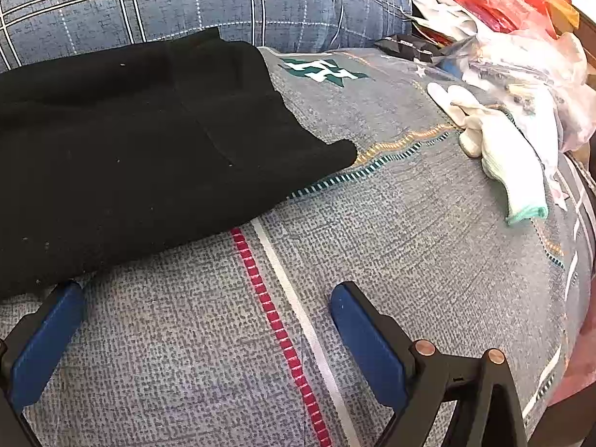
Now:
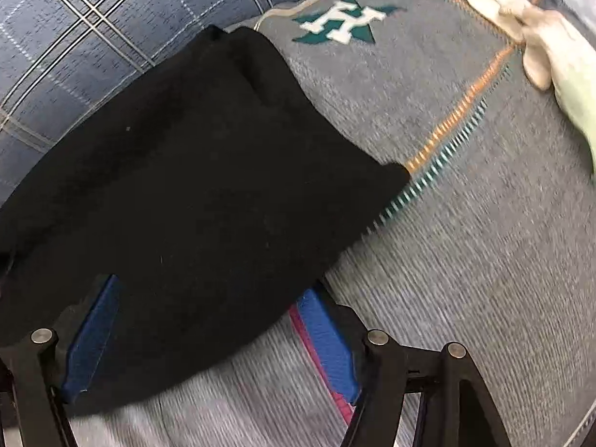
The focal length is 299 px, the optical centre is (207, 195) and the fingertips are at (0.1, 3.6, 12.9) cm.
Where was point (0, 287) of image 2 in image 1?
out of view
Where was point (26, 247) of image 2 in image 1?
out of view
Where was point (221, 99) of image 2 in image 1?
[207, 76]
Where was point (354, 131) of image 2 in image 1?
[312, 128]
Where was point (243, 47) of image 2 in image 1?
[237, 52]
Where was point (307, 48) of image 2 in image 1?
[287, 74]
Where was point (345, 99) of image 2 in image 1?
[310, 108]
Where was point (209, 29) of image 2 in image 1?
[213, 32]
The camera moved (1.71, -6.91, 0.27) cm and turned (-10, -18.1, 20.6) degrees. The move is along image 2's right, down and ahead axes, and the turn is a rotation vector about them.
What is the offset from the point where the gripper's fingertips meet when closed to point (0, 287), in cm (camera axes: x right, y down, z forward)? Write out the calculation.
Match in image 1: out of view, so can't triangulate
Estimated depth ≈ 22.7 cm
Right of the camera ≈ -20.0 cm
Down from the camera ≈ 8.9 cm
From the fingertips = (right, down, depth) - fingertips = (-20.0, 8.9, 22.7) - (0.1, 3.6, 12.9) = (-20.1, 5.3, 9.8) cm
Would closing now pinch that exact spot? no
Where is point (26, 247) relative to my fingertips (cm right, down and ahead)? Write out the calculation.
Match in image 1: out of view, so can't triangulate
Estimated depth ≈ 21.0 cm
Right of the camera ≈ -14.9 cm
Down from the camera ≈ 4.3 cm
From the fingertips = (right, down, depth) - fingertips = (-14.9, 4.3, 21.0) - (0.1, 3.6, 12.9) = (-15.0, 0.7, 8.1) cm
Would closing now pinch that exact spot? no
